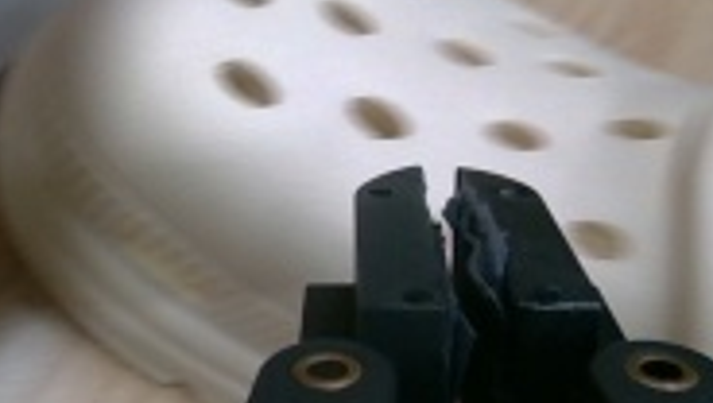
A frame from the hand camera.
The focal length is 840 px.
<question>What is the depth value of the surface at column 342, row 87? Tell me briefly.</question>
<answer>133 mm.</answer>
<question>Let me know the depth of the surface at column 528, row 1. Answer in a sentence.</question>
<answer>That's 272 mm.</answer>
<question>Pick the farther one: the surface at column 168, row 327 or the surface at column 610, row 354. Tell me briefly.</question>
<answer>Looks like the surface at column 168, row 327.</answer>
